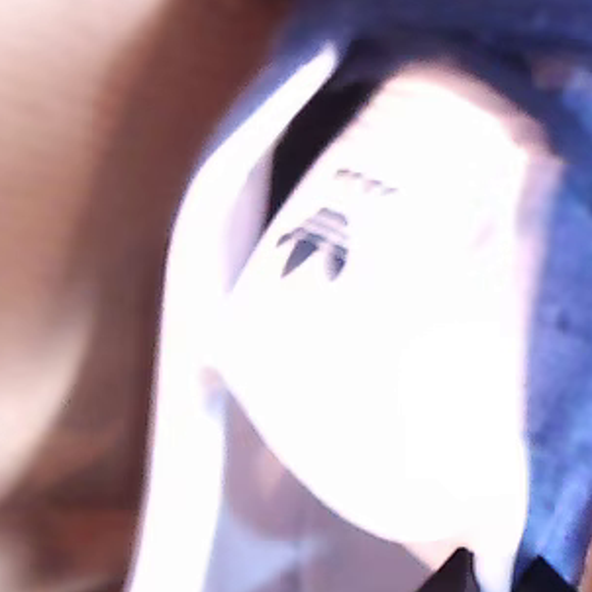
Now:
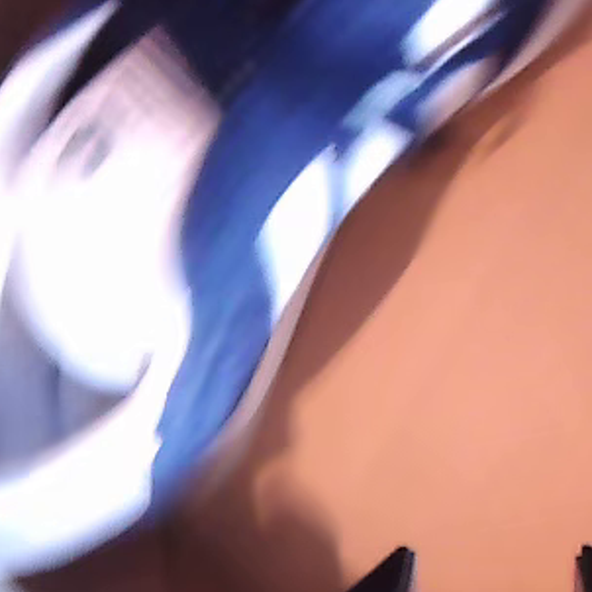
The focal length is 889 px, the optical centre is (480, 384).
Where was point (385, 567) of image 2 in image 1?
on the gripper
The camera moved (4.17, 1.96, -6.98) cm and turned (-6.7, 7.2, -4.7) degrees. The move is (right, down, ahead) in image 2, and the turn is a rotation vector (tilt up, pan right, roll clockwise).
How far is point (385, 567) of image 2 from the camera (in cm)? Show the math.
In image 1: it moves with the camera, so can't triangulate
Estimated depth ≈ 12.1 cm
